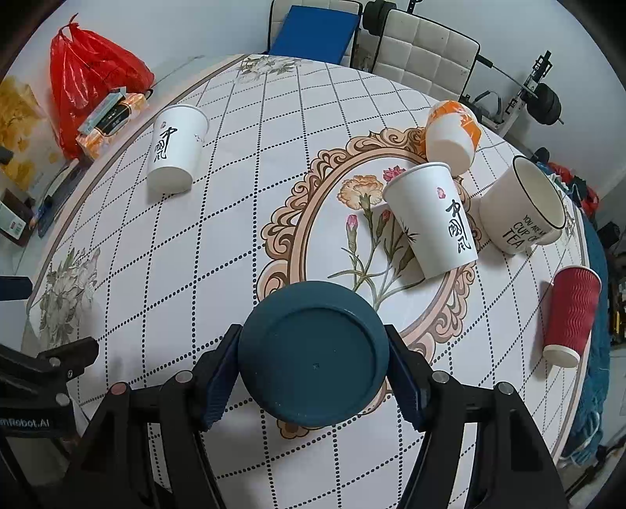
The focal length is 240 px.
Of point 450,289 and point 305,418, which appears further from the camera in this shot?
point 450,289

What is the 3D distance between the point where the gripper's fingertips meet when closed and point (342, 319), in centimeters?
4.9

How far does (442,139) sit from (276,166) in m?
0.165

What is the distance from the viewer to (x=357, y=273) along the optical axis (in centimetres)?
19.0

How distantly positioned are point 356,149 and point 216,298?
8.11 inches

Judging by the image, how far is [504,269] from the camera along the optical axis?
19.7 centimetres

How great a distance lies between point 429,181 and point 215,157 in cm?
21.3

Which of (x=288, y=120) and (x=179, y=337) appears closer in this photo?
(x=179, y=337)

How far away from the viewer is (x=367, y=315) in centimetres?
8.9

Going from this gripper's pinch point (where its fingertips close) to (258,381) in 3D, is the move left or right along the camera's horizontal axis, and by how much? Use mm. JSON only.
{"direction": "left", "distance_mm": 21}

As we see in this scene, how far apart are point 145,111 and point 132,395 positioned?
1.443 ft

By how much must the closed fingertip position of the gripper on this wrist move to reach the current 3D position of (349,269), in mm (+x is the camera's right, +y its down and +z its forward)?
(29, -33, 61)

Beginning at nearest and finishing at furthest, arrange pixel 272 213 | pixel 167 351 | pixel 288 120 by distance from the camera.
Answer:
pixel 167 351, pixel 272 213, pixel 288 120

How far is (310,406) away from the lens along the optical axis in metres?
0.083

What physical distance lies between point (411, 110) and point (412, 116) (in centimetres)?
1.6

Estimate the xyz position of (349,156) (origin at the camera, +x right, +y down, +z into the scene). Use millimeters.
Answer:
(41, -116, 235)

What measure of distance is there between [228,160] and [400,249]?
19.3 centimetres

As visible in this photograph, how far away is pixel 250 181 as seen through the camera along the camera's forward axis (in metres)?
0.218

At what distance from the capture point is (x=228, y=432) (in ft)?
0.465

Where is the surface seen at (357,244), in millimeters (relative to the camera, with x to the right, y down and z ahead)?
(38, -17, 198)

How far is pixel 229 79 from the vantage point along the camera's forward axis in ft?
0.988

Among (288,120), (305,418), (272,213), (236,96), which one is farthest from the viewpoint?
(236,96)

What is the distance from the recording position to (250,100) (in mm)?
273

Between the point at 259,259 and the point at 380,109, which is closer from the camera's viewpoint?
the point at 259,259

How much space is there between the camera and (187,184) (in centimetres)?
21.1

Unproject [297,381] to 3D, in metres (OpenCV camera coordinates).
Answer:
(-0.005, 0.043, 0.083)

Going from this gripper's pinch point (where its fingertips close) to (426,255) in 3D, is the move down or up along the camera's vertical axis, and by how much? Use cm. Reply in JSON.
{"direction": "up", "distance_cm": 4.4}
